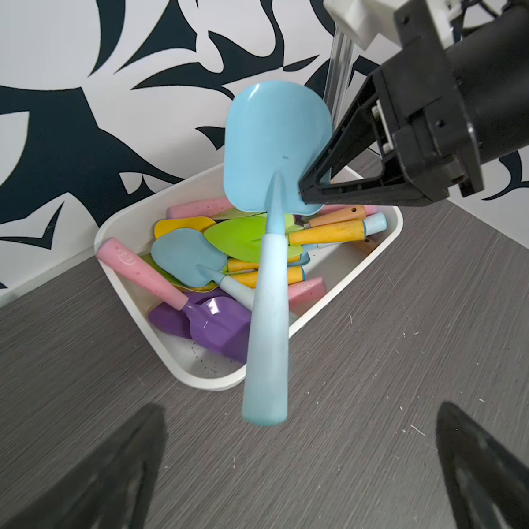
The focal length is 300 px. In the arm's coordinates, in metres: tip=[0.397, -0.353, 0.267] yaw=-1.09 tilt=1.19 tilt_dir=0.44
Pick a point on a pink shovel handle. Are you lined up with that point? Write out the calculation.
Pink shovel handle: pixel (140, 274)
Going straight down, the gripper lands at: (266, 494)
Gap right in the image ≈ -0.148 m
Gap up in the image ≈ 0.170 m
Image right, in the arm's axes = (cos(yaw), sin(yaw)) = (cos(-1.09), sin(-1.09)) = (0.462, -0.887)
Image up, in the arm's axes = (-sin(yaw), cos(yaw)) = (0.887, 0.462)
Move = gap right × image right + gap up × image up = -0.148 × (0.462, -0.887) + 0.170 × (0.887, 0.462) = (0.082, 0.210) m
Goal = tip + move = (0.397, -0.353) + (0.082, 0.210) = (0.479, -0.143) m
Distance to move = √(0.082² + 0.210²) = 0.225 m
Lined up (within 0.02 m)? 0.225 ≥ 0.02, so no
